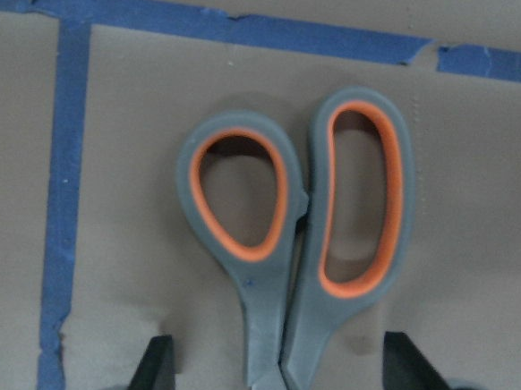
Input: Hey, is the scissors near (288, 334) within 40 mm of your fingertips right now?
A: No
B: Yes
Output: B
